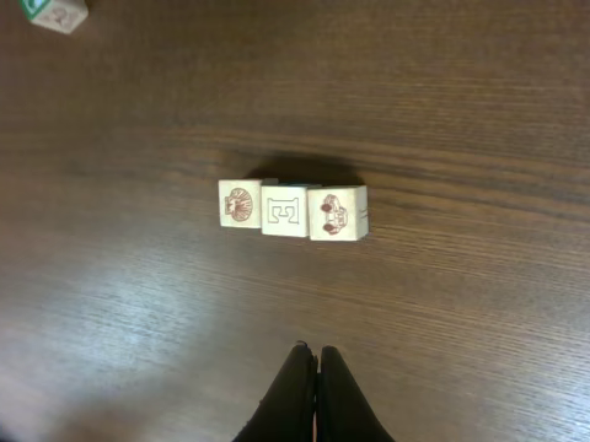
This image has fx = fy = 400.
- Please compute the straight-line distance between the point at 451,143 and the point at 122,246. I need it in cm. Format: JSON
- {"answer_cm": 26.8}
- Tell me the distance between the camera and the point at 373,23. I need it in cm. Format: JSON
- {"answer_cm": 23.6}
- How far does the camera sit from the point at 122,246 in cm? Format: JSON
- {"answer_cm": 33.9}
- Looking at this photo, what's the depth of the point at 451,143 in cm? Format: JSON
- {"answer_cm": 22.8}
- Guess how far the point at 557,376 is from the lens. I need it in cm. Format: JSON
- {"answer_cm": 22.2}
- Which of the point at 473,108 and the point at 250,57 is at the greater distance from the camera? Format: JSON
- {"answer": "point at 250,57"}
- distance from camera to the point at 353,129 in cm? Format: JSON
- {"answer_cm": 24.9}
